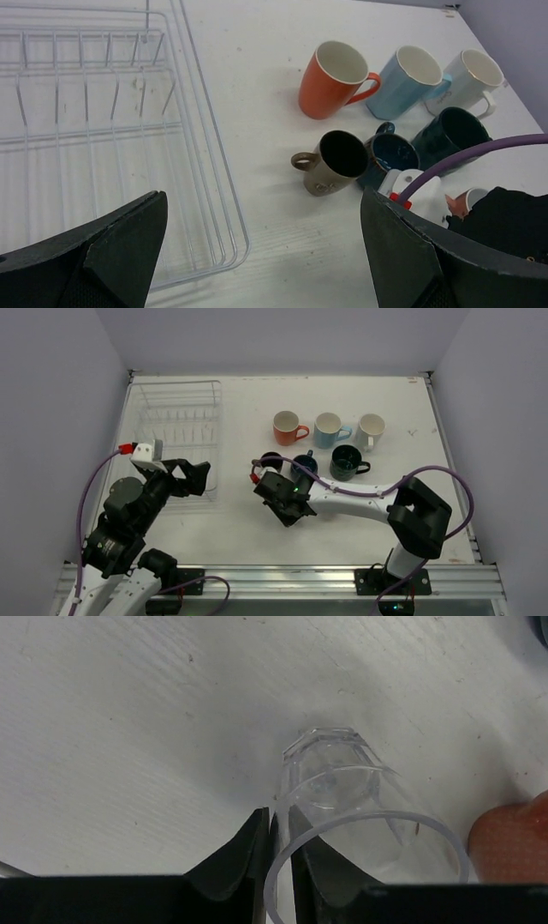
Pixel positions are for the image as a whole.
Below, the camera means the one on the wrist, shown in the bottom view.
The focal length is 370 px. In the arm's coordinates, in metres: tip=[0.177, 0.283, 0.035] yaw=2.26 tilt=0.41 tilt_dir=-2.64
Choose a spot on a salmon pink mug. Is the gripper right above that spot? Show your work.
Salmon pink mug: pixel (523, 839)
Where the gripper would land: (273, 773)
Error right in the picture ≈ 0.111 m
Error up in the picture ≈ -0.023 m
Picture right, in the arm's axes = (cos(yaw), sin(yaw)) = (cos(2.26), sin(2.26)) = (-0.636, 0.772)
Picture up, in the arm's axes = (-sin(yaw), cos(yaw)) = (-0.772, -0.636)
Move = error right * picture right + error up * picture up = 0.111 * (-0.636, 0.772) + (-0.023) * (-0.772, -0.636) = (-0.053, 0.100) m
Goal = tip + move = (0.177, 0.283) + (-0.053, 0.100) = (0.124, 0.383) m
Distance to move = sqrt((-0.053)^2 + 0.100^2) = 0.113 m
Lined up (within 0.02 m)? 0.113 >= 0.02, so no
